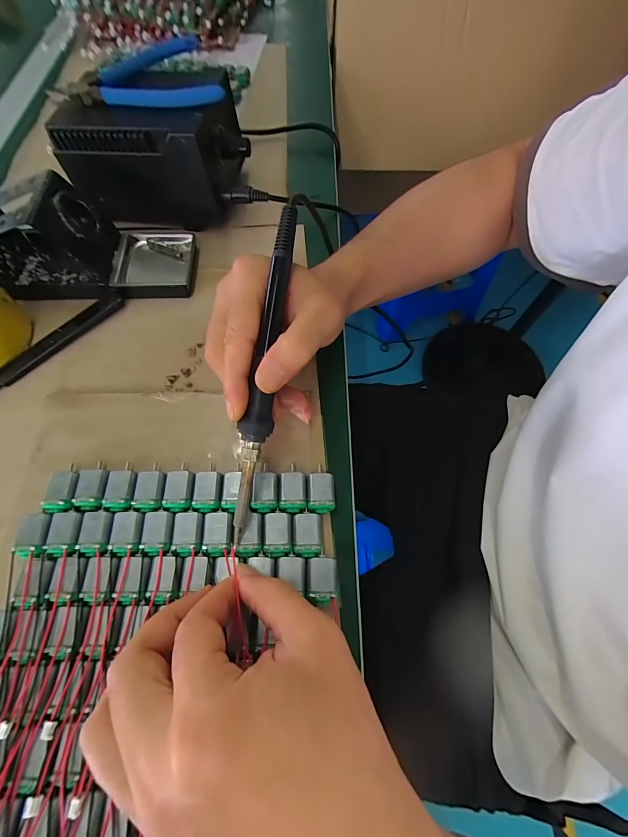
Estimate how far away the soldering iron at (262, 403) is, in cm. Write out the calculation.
Edge pixels: (296, 222), (235, 529)
Real span across the line of sight ≈ 18.9 cm
Span in pixels = √((296 - 235)² + (529 - 222)²) = 313 px
Focal length ≈ 350 px
Distance from the camera = focal length · real span / span in pixels = 350 · 18.9 / 313 = 21.1 cm
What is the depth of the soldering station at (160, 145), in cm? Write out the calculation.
Edge pixels: (50, 146), (250, 146)
Real span across the line of sight ≈ 18.9 cm
Span in pixels = 250 - 50 = 200 px
Distance from the camera = focal length · real span / span in pixels = 350 · 18.9 / 200 = 33.1 cm
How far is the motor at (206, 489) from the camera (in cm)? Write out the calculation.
Edge pixels: (208, 470), (204, 512)
Real span across the line of sight ≈ 2.9 cm
Span in pixels = √((208 - 204)² + (512 - 470)²) = 42 px
Distance from the camera = focal length · real span / span in pixels = 350 · 2.9 / 42 = 24.2 cm
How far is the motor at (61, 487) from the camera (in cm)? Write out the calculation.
Edge pixels: (72, 466), (63, 511)
Real span across the line of sight ≈ 3.1 cm
Span in pixels = √((72 - 63)² + (511 - 466)²) = 46 px
Distance from the camera = focal length · real span / span in pixels = 350 · 3.1 / 46 = 23.6 cm
